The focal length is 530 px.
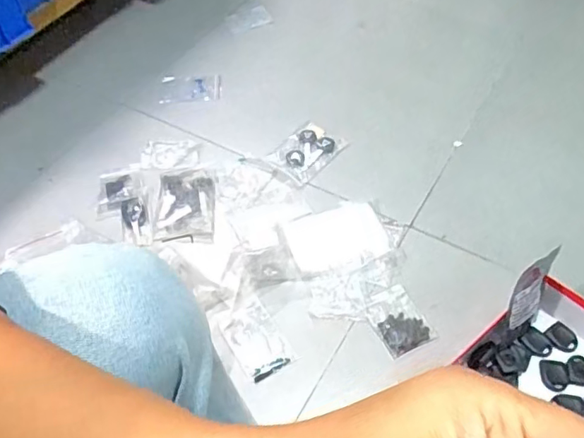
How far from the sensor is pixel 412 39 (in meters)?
1.120

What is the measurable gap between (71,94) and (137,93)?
0.125 m

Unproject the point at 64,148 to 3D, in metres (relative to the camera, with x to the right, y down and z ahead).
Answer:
(-0.416, -0.128, 0.978)

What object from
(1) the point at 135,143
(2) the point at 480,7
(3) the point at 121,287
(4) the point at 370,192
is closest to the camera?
(3) the point at 121,287

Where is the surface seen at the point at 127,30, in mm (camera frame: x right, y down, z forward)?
(-347, -397, 1129)

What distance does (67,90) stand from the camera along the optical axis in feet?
3.417

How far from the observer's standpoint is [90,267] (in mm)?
249

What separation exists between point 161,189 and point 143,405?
2.396ft

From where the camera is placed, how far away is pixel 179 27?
1124 millimetres

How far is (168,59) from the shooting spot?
1090 millimetres

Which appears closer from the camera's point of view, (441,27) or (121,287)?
(121,287)

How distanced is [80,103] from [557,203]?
888 mm

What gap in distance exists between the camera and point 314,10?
1.211 m

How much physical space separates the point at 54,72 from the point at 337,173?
2.008ft

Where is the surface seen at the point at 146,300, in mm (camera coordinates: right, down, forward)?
(-67, 38, 247)

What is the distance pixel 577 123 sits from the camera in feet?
3.511

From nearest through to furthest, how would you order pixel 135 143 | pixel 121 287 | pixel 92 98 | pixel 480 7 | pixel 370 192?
1. pixel 121 287
2. pixel 370 192
3. pixel 135 143
4. pixel 92 98
5. pixel 480 7

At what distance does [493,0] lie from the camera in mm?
1259

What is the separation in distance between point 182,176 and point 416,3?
28.31 inches

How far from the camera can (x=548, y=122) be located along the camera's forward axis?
1.016 meters

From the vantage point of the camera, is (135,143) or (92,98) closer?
(135,143)

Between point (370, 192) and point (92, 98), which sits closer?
point (370, 192)

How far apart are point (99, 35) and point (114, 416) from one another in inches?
44.93
